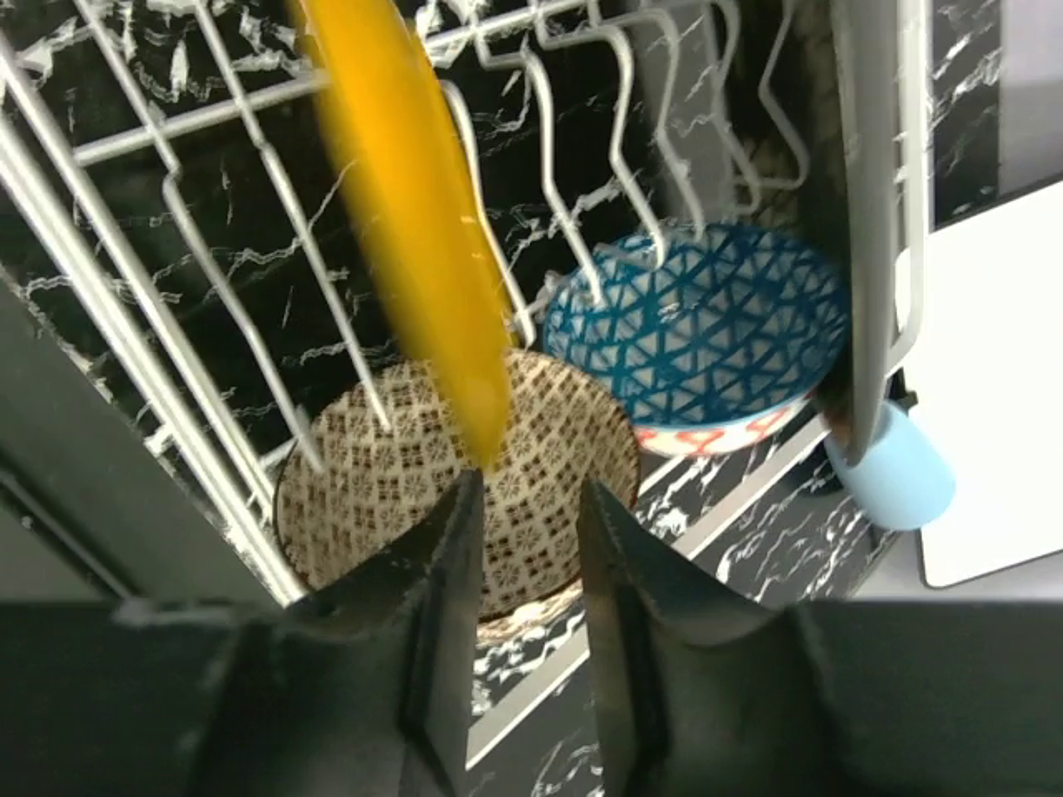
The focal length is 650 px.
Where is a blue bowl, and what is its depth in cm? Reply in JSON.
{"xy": [710, 344], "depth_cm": 29.8}
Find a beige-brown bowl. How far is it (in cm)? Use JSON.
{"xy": [570, 435], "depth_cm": 23.2}
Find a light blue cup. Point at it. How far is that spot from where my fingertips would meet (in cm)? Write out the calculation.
Where the fingertips would meet: at (530, 490), depth: about 14.9 cm
Light blue cup: at (902, 482), depth: about 48.3 cm
Forward = object depth - fingertip depth = 48.3 - 14.9 = 33.4 cm
Right of the fingertips: about 27.5 cm
Down from the fingertips: about 3.8 cm
Straight-line distance = sqrt(forward^2 + right^2 + down^2) = sqrt(33.4^2 + 27.5^2 + 3.8^2) = 43.4 cm
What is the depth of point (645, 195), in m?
0.34
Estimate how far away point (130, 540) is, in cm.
22.9
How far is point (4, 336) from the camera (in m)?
0.20
